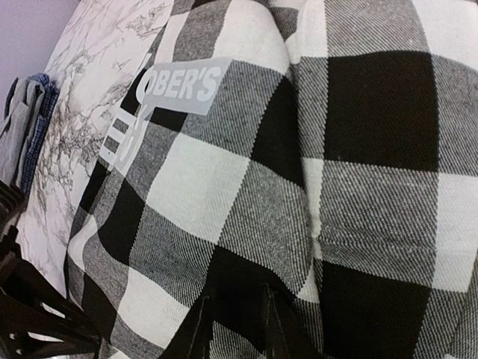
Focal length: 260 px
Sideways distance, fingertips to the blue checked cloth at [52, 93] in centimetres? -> 27.7 centimetres to the left
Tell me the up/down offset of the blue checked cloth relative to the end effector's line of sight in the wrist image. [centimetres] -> 6.6 centimetres up
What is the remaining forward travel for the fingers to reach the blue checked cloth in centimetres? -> 28.0 centimetres
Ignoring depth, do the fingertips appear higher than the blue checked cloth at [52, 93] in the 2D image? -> no
